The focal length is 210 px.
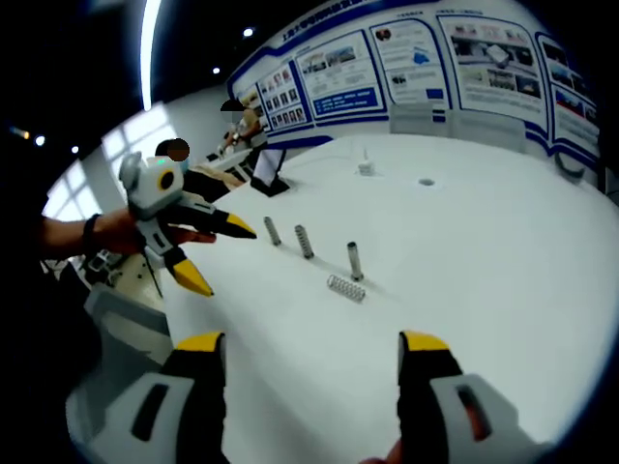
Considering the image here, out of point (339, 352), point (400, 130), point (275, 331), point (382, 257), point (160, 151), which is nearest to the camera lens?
point (339, 352)

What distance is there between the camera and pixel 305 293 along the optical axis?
0.864ft

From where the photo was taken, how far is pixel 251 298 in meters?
0.280

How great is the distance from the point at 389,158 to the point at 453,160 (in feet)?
0.726

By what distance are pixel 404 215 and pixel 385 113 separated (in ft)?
6.969

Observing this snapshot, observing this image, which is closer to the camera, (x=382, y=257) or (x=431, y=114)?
(x=382, y=257)

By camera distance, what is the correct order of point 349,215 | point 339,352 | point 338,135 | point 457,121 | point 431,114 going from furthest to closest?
1. point 338,135
2. point 431,114
3. point 457,121
4. point 349,215
5. point 339,352

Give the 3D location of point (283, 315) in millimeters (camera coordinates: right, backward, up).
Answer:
(-36, -242, -96)

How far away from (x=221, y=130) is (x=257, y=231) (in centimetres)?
446.0

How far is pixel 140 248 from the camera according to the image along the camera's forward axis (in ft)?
0.665

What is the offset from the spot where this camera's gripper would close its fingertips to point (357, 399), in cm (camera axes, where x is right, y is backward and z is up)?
(3.6, -1.3, -8.4)

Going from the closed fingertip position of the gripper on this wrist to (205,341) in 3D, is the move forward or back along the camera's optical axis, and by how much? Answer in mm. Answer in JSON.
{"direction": "back", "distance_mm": 47}

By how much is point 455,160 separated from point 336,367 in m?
0.648

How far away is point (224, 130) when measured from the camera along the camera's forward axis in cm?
374.9

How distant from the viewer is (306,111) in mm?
2571

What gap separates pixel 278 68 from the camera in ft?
7.449

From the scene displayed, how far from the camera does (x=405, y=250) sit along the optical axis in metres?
0.272

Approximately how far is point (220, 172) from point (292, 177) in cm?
63.0

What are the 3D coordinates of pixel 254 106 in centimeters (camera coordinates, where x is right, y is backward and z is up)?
(-111.5, -319.8, 255.7)

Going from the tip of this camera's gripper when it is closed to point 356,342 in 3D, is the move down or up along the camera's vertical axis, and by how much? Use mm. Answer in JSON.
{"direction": "down", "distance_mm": 46}

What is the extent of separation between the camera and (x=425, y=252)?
0.258m

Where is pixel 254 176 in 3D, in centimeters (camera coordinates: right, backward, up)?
(-21.6, -71.1, 23.5)

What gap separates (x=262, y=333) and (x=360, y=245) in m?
0.193

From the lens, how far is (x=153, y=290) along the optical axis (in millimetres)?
1676

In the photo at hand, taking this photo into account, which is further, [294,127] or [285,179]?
[294,127]

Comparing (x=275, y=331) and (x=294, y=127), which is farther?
(x=294, y=127)

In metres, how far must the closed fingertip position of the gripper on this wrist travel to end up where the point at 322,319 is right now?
0.104
